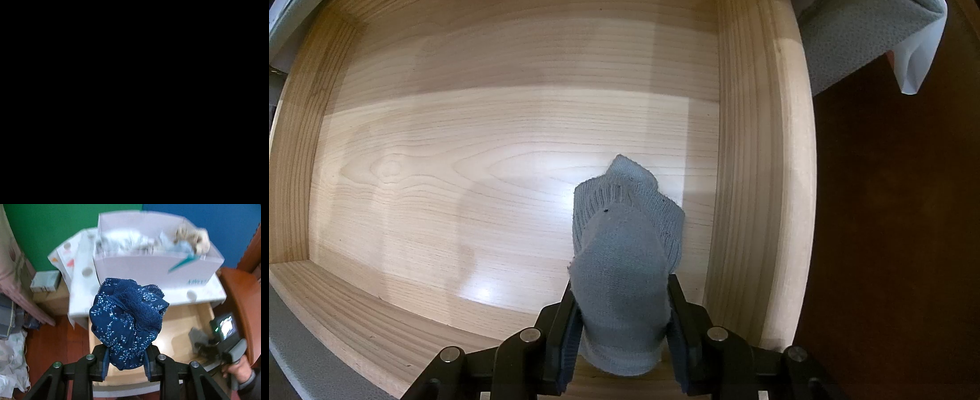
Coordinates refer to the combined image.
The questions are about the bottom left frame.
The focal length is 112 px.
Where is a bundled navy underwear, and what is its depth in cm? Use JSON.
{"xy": [127, 322], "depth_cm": 8.6}
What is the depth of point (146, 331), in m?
0.088
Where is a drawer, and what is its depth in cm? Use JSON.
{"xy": [182, 334], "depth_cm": 35.0}
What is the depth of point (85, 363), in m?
0.069
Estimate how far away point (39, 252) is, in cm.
41.7
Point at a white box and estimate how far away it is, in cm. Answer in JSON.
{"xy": [156, 265], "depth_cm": 18.4}
